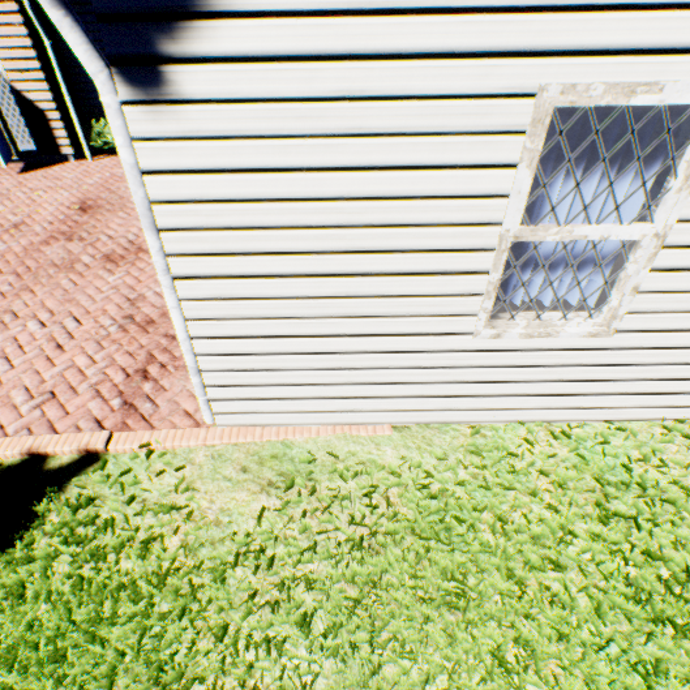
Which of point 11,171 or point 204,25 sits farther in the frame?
point 11,171

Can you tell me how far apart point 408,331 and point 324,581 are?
1762 mm

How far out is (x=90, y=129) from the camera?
415 inches

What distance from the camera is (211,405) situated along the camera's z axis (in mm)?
3510

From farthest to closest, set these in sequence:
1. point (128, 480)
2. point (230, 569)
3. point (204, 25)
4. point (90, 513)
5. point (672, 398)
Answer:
point (672, 398)
point (128, 480)
point (90, 513)
point (230, 569)
point (204, 25)

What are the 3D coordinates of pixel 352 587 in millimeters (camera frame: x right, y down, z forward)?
(47, 1523, 2563)

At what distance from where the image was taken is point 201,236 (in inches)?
101

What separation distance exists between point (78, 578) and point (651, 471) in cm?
430

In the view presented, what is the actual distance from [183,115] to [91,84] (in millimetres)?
11310

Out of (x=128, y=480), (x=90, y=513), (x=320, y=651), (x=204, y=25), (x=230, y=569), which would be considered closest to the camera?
(x=204, y=25)

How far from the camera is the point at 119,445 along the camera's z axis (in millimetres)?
3582

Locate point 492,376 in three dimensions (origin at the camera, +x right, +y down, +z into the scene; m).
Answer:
(1.18, 0.26, 3.40)

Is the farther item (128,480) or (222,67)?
(128,480)

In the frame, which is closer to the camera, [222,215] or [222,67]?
[222,67]

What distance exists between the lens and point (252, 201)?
245cm

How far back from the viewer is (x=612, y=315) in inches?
122

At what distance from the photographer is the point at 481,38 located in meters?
2.02

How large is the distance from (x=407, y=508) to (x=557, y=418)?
66.7 inches

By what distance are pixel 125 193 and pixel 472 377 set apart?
8436 mm

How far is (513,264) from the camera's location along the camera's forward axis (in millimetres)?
3164

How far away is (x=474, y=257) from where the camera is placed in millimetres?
2731

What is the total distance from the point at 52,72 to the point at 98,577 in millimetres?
11741

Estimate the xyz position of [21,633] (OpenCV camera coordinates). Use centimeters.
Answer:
(-194, 173, 237)
